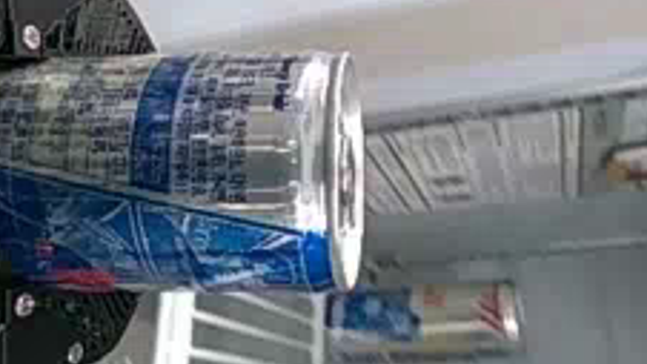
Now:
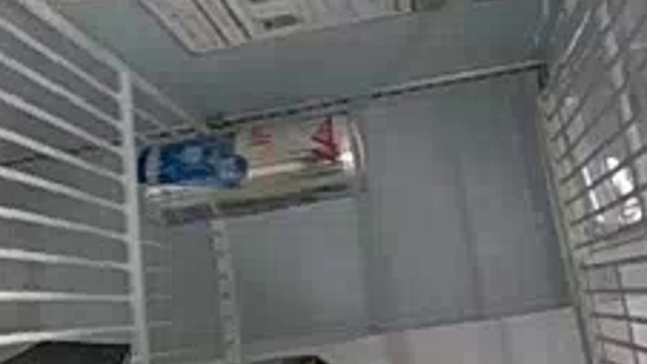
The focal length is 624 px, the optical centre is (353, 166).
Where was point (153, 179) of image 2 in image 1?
[336, 322]
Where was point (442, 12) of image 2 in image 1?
[607, 196]
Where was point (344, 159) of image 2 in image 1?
[508, 326]
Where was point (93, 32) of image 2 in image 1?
hidden
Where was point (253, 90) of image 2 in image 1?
[423, 241]
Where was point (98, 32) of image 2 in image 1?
hidden
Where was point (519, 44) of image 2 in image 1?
out of view
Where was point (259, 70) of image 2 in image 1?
[431, 228]
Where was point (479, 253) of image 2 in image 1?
out of view
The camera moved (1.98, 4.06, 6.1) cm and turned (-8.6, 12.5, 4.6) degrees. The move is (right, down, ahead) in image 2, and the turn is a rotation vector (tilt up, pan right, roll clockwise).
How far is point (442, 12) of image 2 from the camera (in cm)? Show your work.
Same point in image 1: (607, 196)
Lens distortion: small
Corrected for the turn = (607, 196) rotated by (8.6, -12.5, -4.6) degrees = (458, 89)
Shift in y = 89 - 12 = 77 px
Pixels from centre = 89 - 166 = -77 px
Depth = (focal length · move down - pixels from centre · move ahead) / shift = (624 · 4.06 - (-77) · 6.1) / 77 = (2533.44 - (-469.7)) / 77 = 3003.14 / 77 = 39.0 cm
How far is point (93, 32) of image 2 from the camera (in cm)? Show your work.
Same point in image 1: hidden, so can't triangulate
Depth by eye ≈ 34.3 cm
